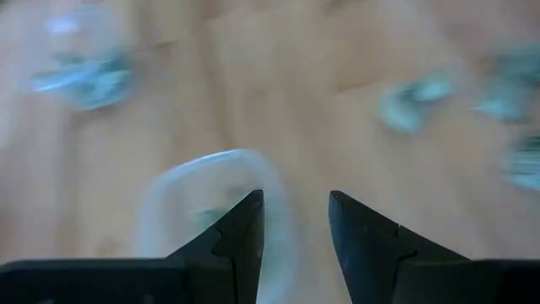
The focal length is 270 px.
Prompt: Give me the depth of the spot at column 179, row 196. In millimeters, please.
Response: 221mm

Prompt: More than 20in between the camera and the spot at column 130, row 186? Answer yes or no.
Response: No

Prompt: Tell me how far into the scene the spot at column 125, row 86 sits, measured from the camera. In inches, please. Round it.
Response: 11in

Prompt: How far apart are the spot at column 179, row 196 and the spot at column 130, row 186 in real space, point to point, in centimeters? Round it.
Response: 5cm

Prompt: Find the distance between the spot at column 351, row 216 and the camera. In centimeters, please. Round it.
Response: 8cm

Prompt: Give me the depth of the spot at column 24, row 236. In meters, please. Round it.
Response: 0.25m

